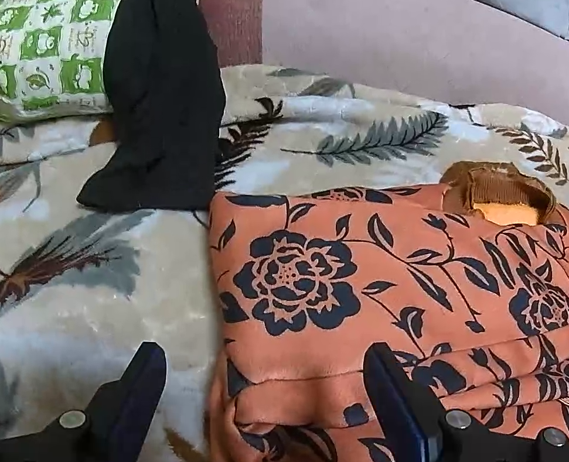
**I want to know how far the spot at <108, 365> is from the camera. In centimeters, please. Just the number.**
15.2

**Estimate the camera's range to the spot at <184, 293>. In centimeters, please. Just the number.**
21.2

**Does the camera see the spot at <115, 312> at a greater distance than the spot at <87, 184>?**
Nope.

